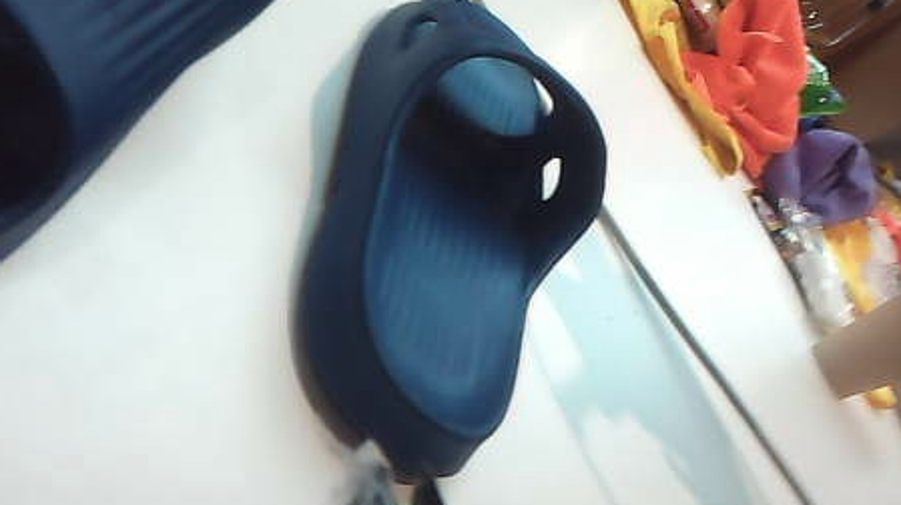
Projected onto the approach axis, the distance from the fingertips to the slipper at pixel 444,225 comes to 23.6 cm.
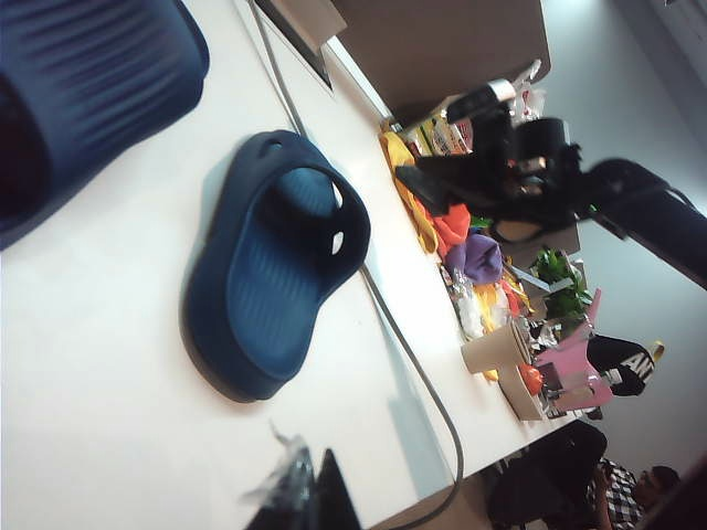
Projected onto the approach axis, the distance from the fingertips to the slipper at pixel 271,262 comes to 23.7 cm.
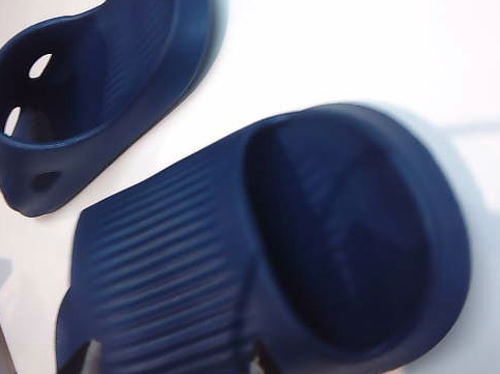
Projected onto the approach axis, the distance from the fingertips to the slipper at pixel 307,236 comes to 8.1 cm.
